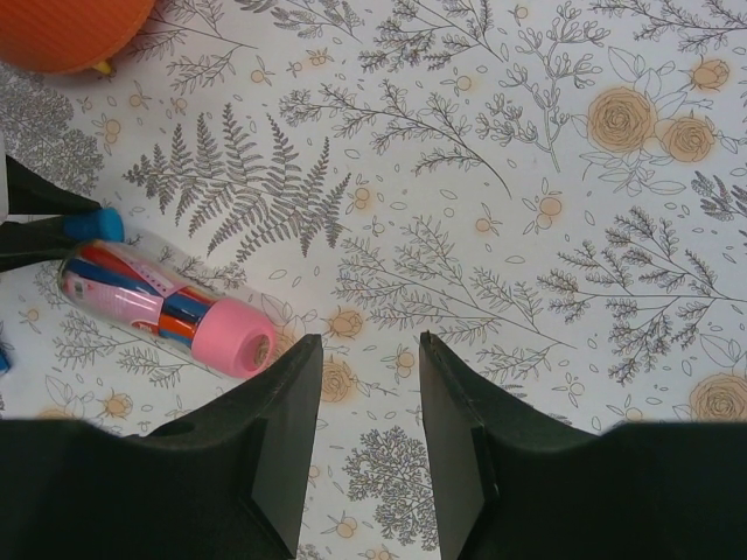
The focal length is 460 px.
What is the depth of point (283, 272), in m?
0.303
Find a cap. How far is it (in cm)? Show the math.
Pixel: (235, 337)
Edge pixels: (200, 322), (271, 355)
Span in the image = sqrt((271 - 200)^2 + (355 - 322)^2) = 78 px
Physical span: about 5.0 cm
Depth = focal length * physical span / span in the image = 460 * 5.0 / 78 = 29.5 cm
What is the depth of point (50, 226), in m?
0.294
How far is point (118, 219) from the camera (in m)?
0.312
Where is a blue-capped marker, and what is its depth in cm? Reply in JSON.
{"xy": [102, 224], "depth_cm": 29.9}
